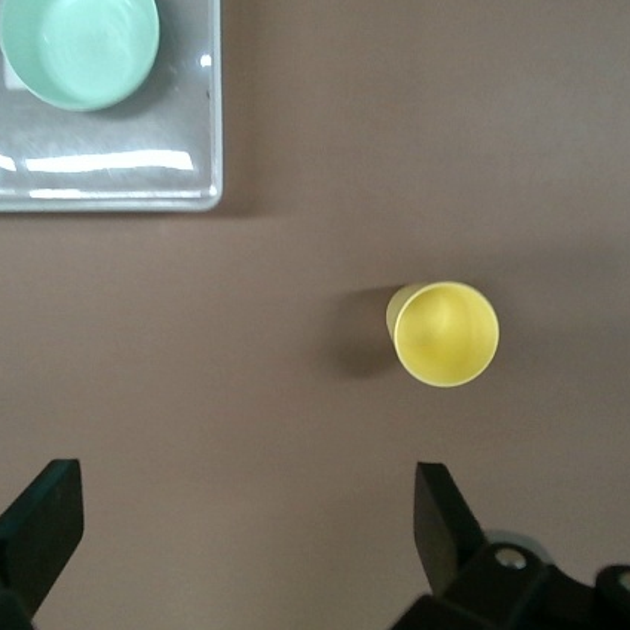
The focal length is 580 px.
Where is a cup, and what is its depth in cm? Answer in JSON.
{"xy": [443, 324], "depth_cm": 48.0}
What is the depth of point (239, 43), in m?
0.470
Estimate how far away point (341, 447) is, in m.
0.512
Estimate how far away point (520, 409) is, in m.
0.512
